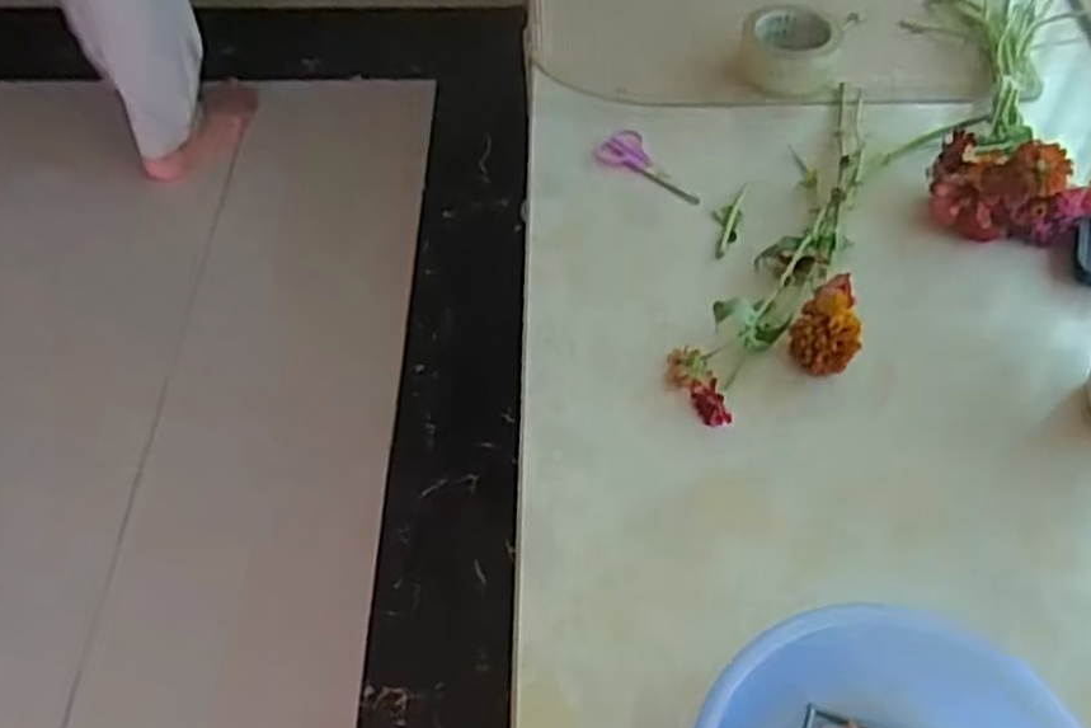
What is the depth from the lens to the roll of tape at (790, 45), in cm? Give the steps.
Opposite edges: (740, 43), (840, 43)
True size across the view ≈ 10.2 cm
Apparent size = 840 - 740 = 100 px
Focal length ≈ 900 px
Distance = focal length × true size / apparent size = 900 × 10.2 / 100 = 91.8 cm
